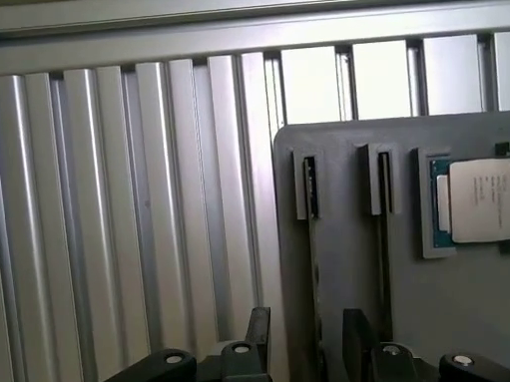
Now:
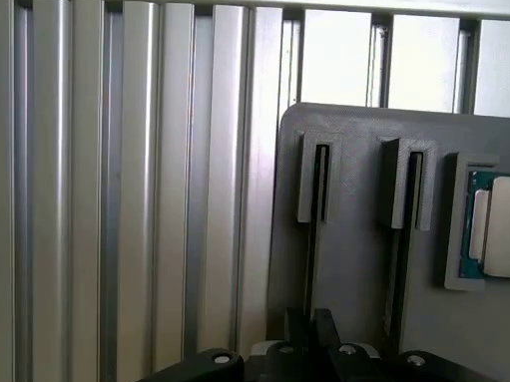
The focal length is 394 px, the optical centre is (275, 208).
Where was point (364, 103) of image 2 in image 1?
[339, 117]
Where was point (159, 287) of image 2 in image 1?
[192, 290]
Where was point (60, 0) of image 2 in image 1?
[85, 70]
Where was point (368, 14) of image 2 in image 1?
[332, 47]
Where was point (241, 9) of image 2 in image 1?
[229, 57]
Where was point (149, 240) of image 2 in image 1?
[179, 253]
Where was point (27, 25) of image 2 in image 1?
[59, 93]
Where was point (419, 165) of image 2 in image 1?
[386, 162]
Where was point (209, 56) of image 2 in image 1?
[208, 97]
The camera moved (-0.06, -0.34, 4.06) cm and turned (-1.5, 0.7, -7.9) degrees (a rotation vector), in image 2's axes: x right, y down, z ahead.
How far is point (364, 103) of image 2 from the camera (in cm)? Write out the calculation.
Same point in image 1: (339, 117)
Lens distortion: small
Corrected for the turn = (339, 117) rotated by (1.5, -0.7, 7.9) degrees = (347, 116)
Shift in x = 347 - 364 = -17 px
Pixels from centre = 347 - 275 = 72 px
Depth = (focal length × move right - pixels from centre × move ahead) / shift = (394 × (-0.06) - 72 × 4.06) / (-17) = (-23.64 - 292.32) / (-17) = -315.96 / (-17) = 18.6 cm
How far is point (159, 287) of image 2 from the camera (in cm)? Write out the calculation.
Same point in image 1: (192, 290)
Lens distortion: small
Corrected for the turn = (192, 290) rotated by (1.5, -0.7, 7.9) degrees = (178, 267)
Shift in y = 267 - 287 = -20 px
Pixels from centre = 267 - 208 = 59 px
Depth = (focal length × move down - pixels from centre × move ahead) / shift = (394 × (-0.34) - 59 × 4.06) / (-20) = (-133.96 - 239.54) / (-20) = -373.5 / (-20) = 18.7 cm
